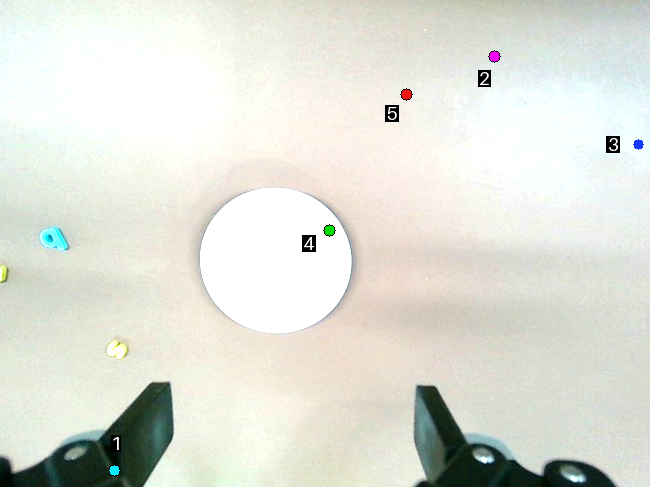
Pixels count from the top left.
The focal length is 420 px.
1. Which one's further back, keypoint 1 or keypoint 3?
keypoint 3
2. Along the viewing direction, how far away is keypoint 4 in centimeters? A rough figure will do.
55
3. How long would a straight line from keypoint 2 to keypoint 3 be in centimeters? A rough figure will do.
23
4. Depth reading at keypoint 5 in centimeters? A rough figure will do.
53
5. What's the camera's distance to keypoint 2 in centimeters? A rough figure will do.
52
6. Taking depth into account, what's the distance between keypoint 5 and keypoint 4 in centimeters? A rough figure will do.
20
